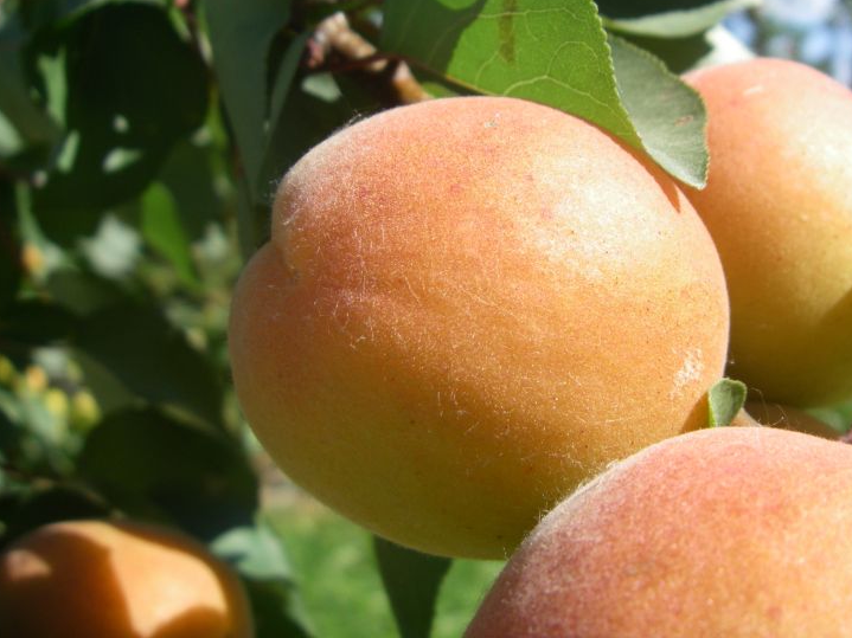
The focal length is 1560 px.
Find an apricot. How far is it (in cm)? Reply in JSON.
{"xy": [472, 317], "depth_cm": 15.4}
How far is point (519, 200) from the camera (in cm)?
15.7
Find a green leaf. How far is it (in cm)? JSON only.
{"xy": [245, 45], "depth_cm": 19.8}
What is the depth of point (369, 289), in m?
0.158
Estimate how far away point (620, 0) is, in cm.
21.6
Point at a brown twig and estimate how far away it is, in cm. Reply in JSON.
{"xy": [360, 58], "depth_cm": 20.3}
